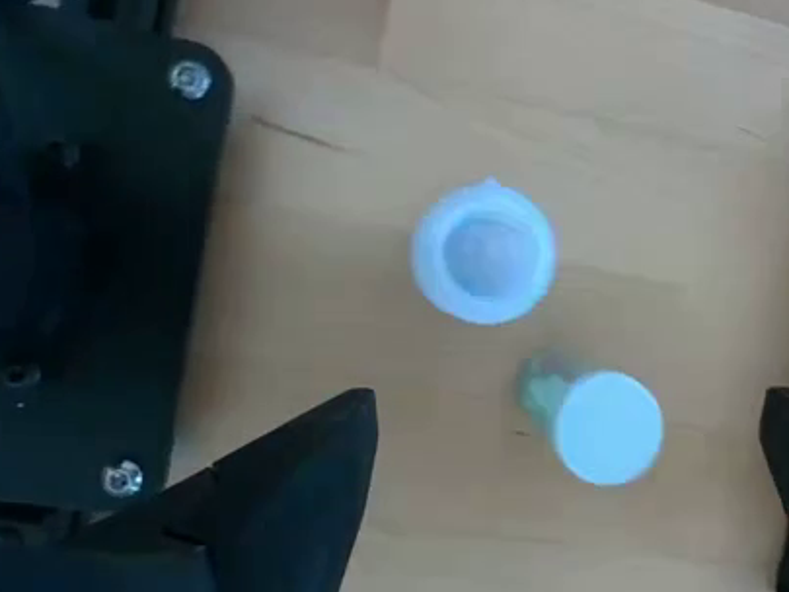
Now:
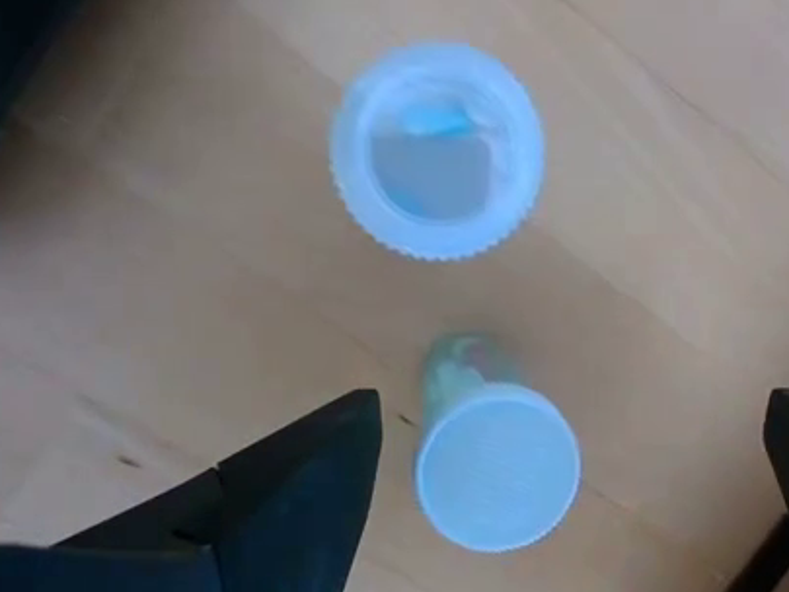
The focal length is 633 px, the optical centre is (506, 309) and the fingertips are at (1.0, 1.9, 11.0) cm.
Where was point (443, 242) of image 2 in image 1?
[512, 306]
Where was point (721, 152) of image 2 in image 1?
[657, 147]
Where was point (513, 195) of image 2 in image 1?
[545, 259]
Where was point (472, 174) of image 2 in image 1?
[516, 256]
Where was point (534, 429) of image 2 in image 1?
[618, 396]
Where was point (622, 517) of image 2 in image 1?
[706, 436]
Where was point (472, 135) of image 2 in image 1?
[508, 235]
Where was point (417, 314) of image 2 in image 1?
[496, 354]
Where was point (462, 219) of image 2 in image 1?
[520, 285]
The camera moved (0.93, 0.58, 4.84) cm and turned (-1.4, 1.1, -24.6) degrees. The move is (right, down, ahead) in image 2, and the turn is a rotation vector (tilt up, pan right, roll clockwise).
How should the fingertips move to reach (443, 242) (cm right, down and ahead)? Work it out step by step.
Match in image 1: (512, 306)
Lens distortion: small
Without the rotation = (512, 306) rotated by (1.4, -1.1, 24.6) degrees = (504, 291)
Parallax in x = 504 - 443 = 61 px
Pixels from centre = 504 - 506 = -2 px
Depth = (focal length × move right - pixels from centre × move ahead) / parallax = (633 × 0.93 - (-2) × 4.84) / 61 = (588.69 - (-9.68)) / 61 = 598.37 / 61 = 9.8 cm
Right of the camera = (x - centre x) × depth / focal length = (443 - 506) × 9.8 / 633 = -1.0 cm
Down from the camera = (y - centre y) × depth / focal length = (242 - 309) × 9.8 / 633 = -1.0 cm
From the fingertips = (right, down, depth) - fingertips = (-1.0, -1.0, 9.8) - (1.0, 1.9, 11.0) = (-2.0, -2.9, -1.2) cm
Between the fingers? no
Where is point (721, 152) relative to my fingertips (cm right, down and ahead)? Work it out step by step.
Match in image 1: (657, 147)
Lens distortion: small
Without the rotation = (657, 147) rotated by (1.4, -1.1, 24.6) degrees = (702, 207)
Parallax in y = 207 - 152 = 55 px
Pixels from centre = 207 - 309 = -102 px
Depth = (focal length × move down - pixels from centre × move ahead) / parallax = (633 × 0.58 - (-102) × 4.84) / 55 = (367.14 - (-493.68)) / 55 = 860.82 / 55 = 15.7 cm
Right of the camera = (x - centre x) × depth / focal length = (721 - 506) × 15.7 / 633 = 5.3 cm
Down from the camera = (y - centre y) × depth / focal length = (152 - 309) × 15.7 / 633 = -3.9 cm
From the fingertips = (right, down, depth) - fingertips = (5.3, -3.9, 15.7) - (1.0, 1.9, 11.0) = (4.3, -5.8, 4.7) cm
Between the fingers? no
